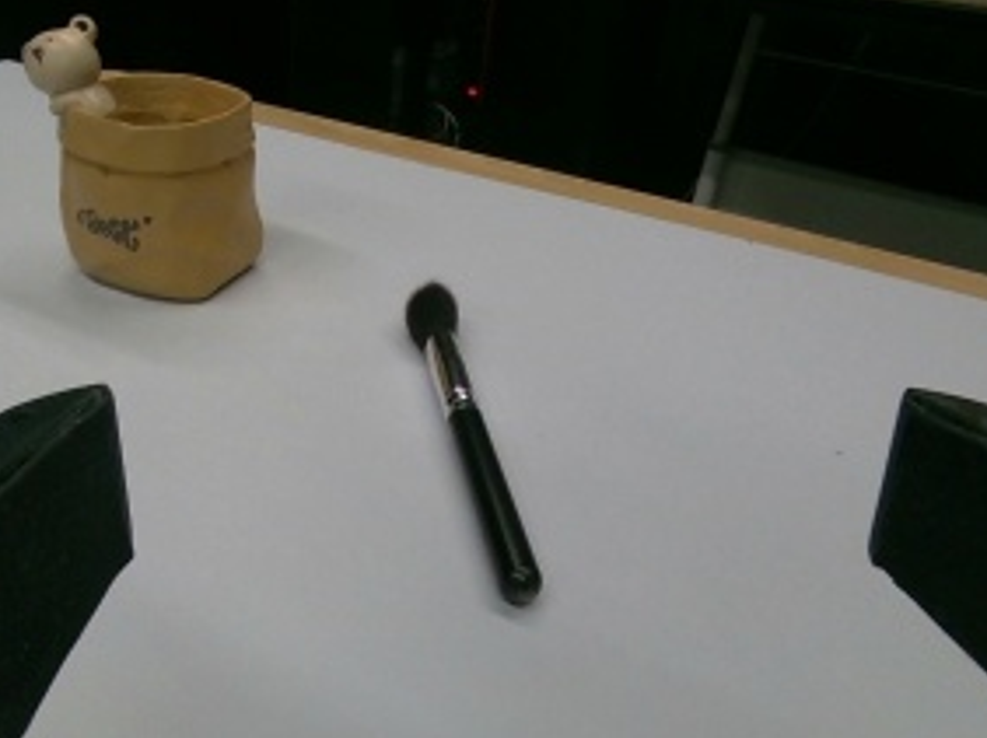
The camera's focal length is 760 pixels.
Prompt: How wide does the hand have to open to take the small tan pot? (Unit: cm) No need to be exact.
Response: around 8 centimeters

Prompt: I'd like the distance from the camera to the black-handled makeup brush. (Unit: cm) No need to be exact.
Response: around 30 centimeters

